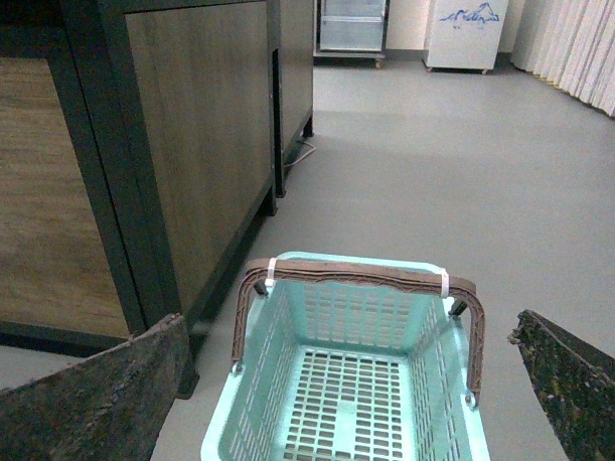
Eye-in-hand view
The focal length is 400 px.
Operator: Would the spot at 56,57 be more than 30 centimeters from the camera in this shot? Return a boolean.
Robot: True
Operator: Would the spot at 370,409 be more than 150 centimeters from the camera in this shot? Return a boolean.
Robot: False
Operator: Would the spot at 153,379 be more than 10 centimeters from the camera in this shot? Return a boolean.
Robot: False
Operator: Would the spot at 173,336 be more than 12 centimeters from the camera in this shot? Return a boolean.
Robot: False
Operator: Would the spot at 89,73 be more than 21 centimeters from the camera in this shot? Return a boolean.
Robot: True
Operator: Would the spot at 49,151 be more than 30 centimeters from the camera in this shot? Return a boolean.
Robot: True
